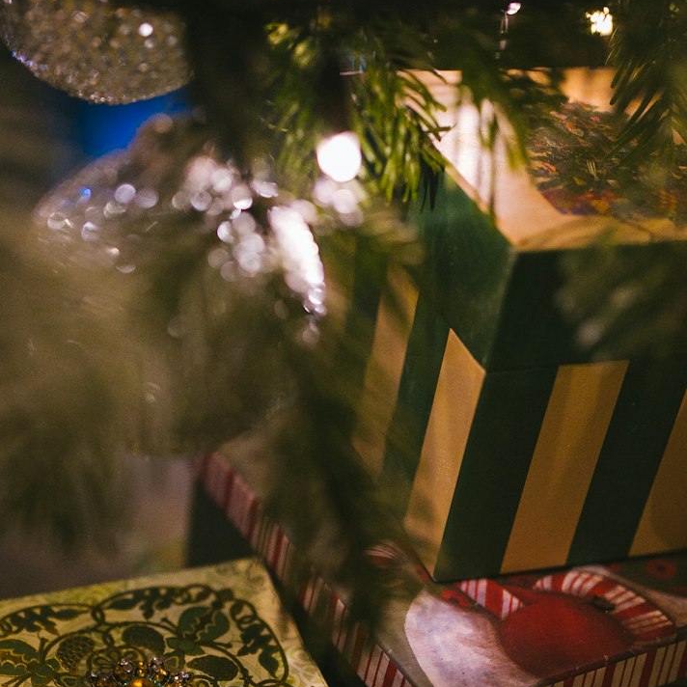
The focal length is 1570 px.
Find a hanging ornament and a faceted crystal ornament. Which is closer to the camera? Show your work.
Hanging ornament: at (188, 280), depth ≈ 38.8 cm
Faceted crystal ornament: at (69, 5), depth ≈ 46.2 cm
Compare the depths: 38.8 < 46.2
Answer: hanging ornament
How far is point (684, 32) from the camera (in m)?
0.429
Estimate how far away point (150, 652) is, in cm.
66.7
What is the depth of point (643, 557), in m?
0.704
